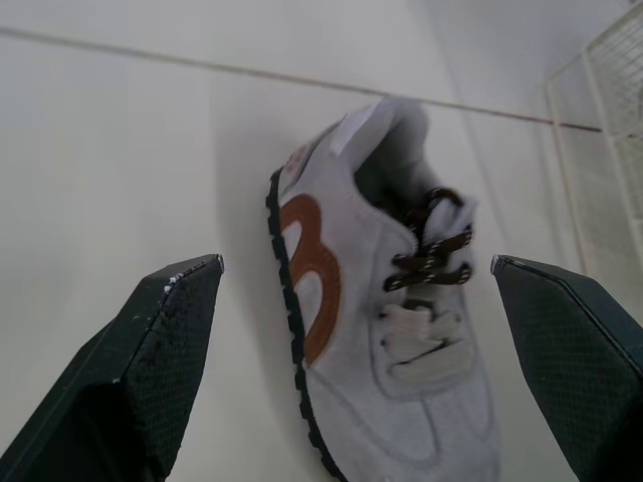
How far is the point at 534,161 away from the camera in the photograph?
0.296 m

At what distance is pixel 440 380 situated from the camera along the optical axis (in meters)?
0.145

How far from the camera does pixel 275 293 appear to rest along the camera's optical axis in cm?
17.4

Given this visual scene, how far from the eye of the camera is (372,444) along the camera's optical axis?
141 millimetres

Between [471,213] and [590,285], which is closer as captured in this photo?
[590,285]

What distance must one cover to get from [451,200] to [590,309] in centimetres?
8.6

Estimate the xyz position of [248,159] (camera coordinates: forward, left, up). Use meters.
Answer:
(0.191, 0.037, 0.040)

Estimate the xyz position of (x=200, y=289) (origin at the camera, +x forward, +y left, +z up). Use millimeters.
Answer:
(86, 27, -10)

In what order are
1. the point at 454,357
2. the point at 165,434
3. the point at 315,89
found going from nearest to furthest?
1. the point at 165,434
2. the point at 454,357
3. the point at 315,89

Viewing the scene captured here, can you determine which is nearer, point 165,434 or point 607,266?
point 165,434

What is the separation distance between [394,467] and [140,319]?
0.376 feet

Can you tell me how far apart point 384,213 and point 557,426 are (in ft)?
0.269

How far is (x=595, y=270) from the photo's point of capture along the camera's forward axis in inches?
10.85

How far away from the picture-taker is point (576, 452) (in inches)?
2.79

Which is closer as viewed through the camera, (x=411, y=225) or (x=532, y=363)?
(x=532, y=363)

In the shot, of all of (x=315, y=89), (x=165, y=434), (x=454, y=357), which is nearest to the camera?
(x=165, y=434)

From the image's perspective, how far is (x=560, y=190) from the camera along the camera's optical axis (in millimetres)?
295

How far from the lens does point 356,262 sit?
14.2 centimetres

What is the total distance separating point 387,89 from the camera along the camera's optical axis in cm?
25.2

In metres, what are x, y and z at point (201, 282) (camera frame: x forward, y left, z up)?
(0.087, 0.027, -0.009)

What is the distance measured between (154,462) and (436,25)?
34.0 centimetres

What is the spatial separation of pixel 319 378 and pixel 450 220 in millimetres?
76

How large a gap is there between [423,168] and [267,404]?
11.3 centimetres
